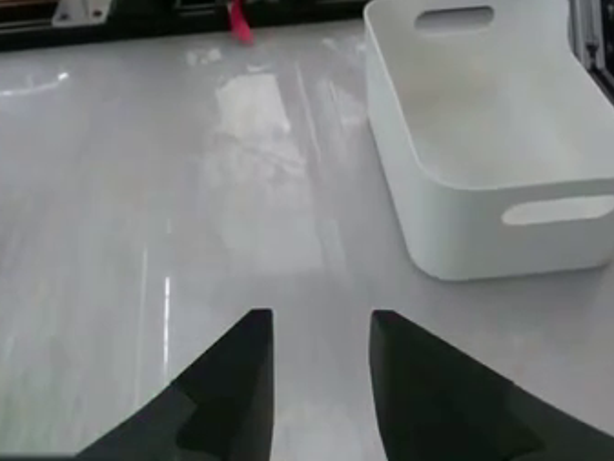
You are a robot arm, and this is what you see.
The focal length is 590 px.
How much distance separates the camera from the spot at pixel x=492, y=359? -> I'd estimate 31.6 cm.
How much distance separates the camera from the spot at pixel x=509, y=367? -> I'd estimate 31.3 cm.
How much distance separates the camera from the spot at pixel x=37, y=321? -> I'd estimate 33.2 cm.
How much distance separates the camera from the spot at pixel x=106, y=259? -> I'd estimate 36.1 cm.
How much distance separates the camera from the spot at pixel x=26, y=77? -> I'd estimate 49.6 cm.
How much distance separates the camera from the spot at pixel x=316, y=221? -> I'd estimate 38.1 cm.
